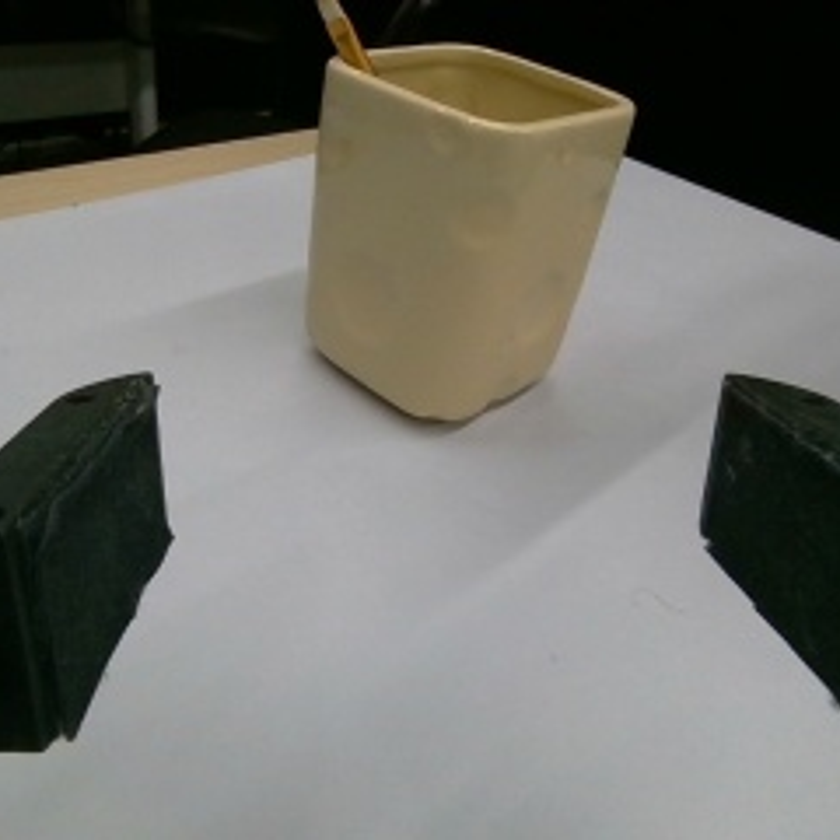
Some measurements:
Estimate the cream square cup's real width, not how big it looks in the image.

Roughly 9.6 centimeters

